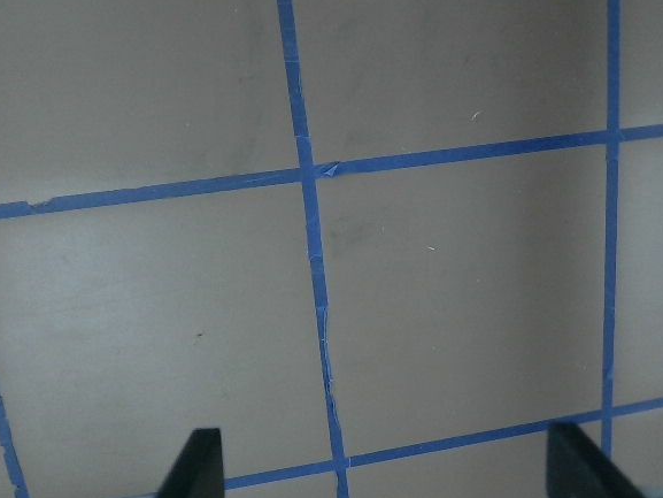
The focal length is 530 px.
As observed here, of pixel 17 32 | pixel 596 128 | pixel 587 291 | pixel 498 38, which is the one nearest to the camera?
pixel 17 32

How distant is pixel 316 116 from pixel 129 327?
20.0 centimetres

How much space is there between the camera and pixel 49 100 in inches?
13.57

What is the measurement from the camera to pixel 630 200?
1.357ft

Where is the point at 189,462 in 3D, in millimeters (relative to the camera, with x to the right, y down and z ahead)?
(-33, 50, 126)

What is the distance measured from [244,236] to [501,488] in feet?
1.021

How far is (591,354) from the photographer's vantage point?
441mm

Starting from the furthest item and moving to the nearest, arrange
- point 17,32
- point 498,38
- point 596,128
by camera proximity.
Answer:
point 596,128, point 498,38, point 17,32

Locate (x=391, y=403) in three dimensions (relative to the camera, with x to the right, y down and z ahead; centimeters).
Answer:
(4.8, 12.3, 42.7)

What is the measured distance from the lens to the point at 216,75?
354 millimetres

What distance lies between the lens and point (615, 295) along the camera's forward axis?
431 millimetres

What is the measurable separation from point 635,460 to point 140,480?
1.391 ft

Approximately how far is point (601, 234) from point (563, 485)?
332mm

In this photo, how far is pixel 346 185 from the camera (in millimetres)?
382

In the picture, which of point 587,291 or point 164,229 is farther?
point 587,291

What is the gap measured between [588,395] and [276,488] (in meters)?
0.273

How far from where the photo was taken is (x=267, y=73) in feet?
1.174

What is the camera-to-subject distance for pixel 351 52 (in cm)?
36.2

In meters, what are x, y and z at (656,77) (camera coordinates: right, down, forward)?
(0.244, -0.128, 0.393)

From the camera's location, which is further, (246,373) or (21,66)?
(246,373)

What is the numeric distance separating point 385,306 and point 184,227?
6.26 inches

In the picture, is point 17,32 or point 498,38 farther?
point 498,38

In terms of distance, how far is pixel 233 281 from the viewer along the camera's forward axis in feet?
1.272
